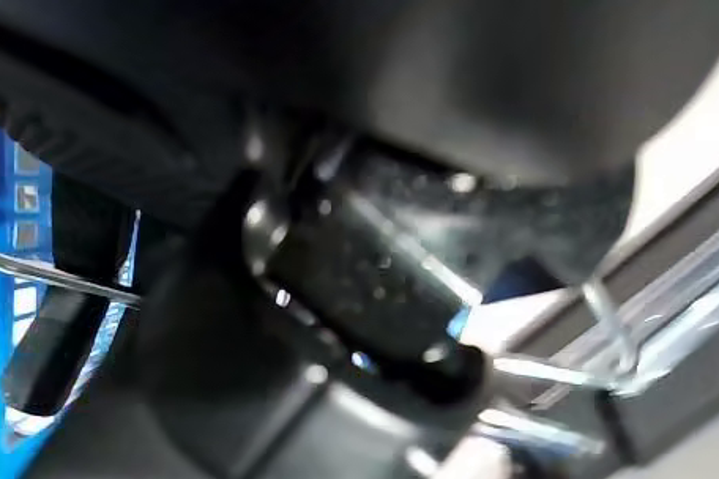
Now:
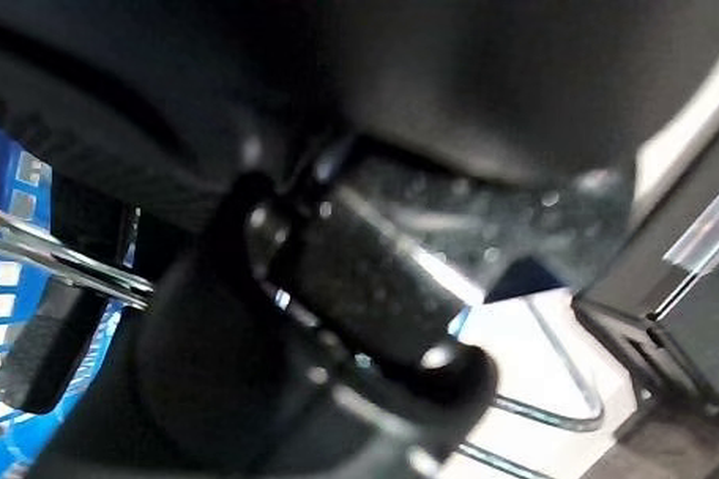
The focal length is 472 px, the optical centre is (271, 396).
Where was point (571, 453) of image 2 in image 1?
out of view
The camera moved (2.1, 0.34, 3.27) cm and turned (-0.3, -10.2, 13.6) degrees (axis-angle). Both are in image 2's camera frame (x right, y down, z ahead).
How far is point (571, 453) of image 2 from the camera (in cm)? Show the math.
Match in image 1: out of view, so can't triangulate
Estimated depth ~ 85.6 cm
